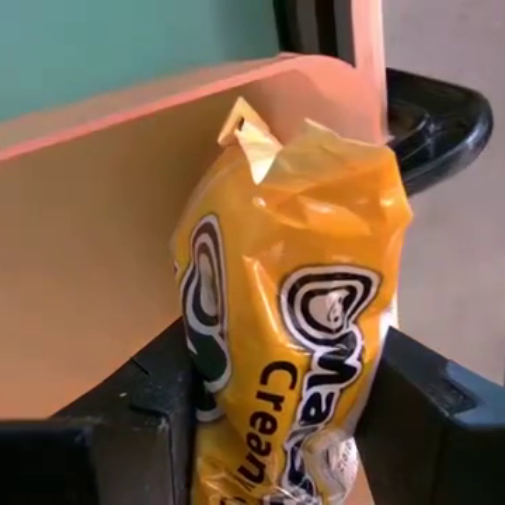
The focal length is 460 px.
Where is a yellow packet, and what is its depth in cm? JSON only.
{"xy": [295, 337], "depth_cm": 6.7}
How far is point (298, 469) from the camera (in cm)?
7.8
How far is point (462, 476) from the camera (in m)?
0.059
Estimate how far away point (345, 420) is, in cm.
7.7
